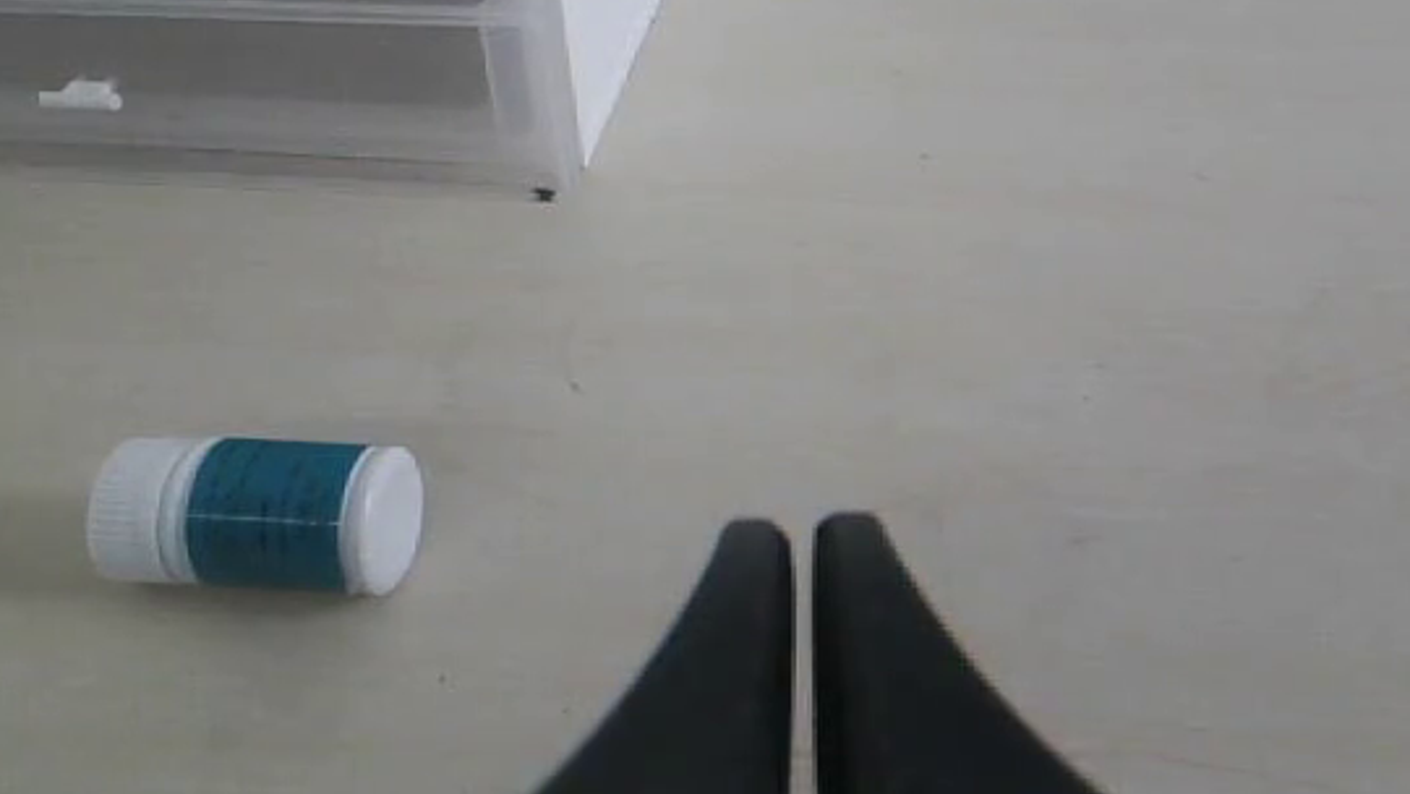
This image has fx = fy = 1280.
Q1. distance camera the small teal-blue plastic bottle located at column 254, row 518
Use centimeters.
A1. 31.0

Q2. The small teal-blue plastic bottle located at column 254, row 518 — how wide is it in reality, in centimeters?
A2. 3.6

